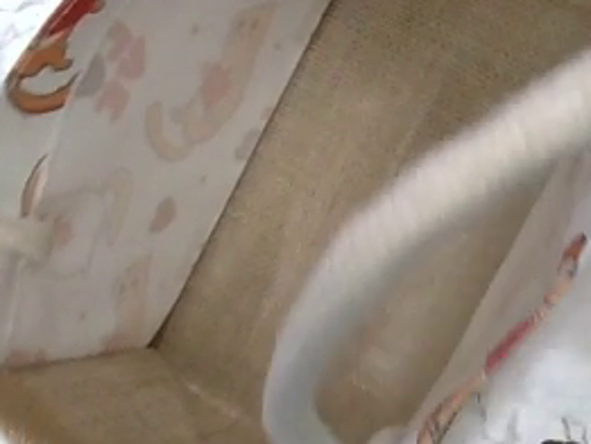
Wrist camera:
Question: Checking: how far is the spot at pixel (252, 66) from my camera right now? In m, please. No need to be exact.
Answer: 0.36 meters

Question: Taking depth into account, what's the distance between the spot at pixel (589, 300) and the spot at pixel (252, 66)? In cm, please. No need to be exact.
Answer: 16 centimeters

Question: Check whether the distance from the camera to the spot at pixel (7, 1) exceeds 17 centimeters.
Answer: yes

